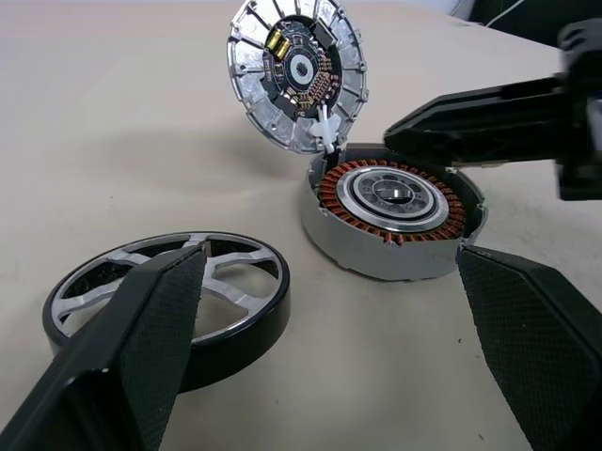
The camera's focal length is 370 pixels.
Q1. how far away is the spoked rotor at pixel 235,340 from the spot at 326,153
Give it in centimeters.
A1. 13.4 cm

Q2. Depth of the motor housing at pixel 392,218 from the viewer? Give it in centimeters.
A2. 18.0 cm

Q3. How far apart, point to point, are the spot at 167,392 and the motor housing at pixel 392,218? Give it in centimeters.
A3. 13.3 cm

